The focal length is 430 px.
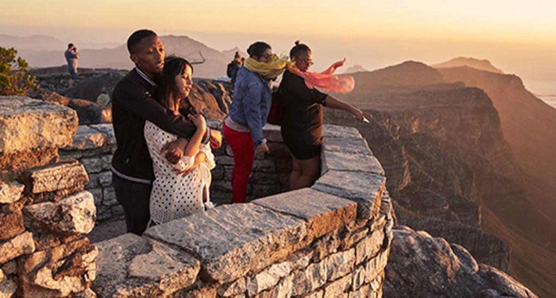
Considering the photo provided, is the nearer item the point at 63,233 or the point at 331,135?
the point at 63,233

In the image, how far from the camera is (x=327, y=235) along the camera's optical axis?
120 inches

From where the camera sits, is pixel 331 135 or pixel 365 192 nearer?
pixel 365 192

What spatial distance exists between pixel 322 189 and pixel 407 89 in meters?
71.2

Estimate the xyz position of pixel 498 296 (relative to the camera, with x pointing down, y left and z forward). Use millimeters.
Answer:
(2116, -3160, 6117)

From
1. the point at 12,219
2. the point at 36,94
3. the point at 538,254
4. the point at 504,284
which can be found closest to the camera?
the point at 12,219

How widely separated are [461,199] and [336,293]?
4452 cm

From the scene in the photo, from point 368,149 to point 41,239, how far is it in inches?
151

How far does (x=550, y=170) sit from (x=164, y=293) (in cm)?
9059

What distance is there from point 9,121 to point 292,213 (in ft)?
5.97

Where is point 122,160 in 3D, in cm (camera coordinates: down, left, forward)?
(8, 100, 275)

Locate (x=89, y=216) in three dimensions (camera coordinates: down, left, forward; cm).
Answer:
(27, 76, 172)

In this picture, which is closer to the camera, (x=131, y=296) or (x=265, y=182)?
(x=131, y=296)

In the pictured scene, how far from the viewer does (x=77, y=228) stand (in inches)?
65.6

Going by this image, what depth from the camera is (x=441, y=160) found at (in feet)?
168

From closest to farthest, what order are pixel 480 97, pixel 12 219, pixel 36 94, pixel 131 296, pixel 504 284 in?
pixel 12 219 < pixel 131 296 < pixel 504 284 < pixel 36 94 < pixel 480 97

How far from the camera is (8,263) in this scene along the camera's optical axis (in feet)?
4.99

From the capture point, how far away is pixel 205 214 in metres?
2.77

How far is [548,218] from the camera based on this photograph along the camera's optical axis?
5862 centimetres

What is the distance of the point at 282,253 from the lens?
2695 mm

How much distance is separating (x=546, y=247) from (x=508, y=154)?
1081 inches

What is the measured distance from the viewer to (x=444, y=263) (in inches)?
257

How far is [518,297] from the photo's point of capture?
20.1 feet
